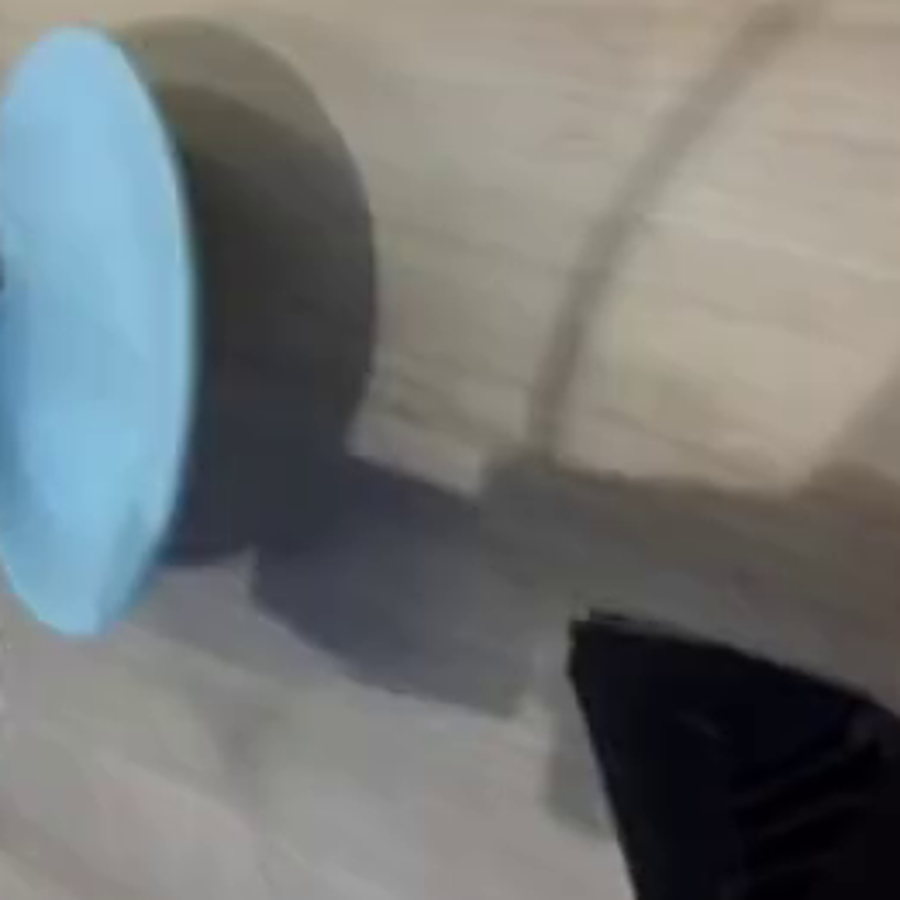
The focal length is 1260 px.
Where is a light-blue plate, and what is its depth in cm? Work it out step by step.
Location: (77, 339)
Edge pixels: (77, 32), (77, 632)
Size in pixels = 632 - 32 = 600 px
Real size ≈ 11.0 cm
Distance = focal length * real size / size in pixels = 1260 * 11.0 / 600 = 23.1 cm
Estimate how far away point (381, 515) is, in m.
0.254
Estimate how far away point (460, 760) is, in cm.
25.8
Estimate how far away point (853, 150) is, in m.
0.194
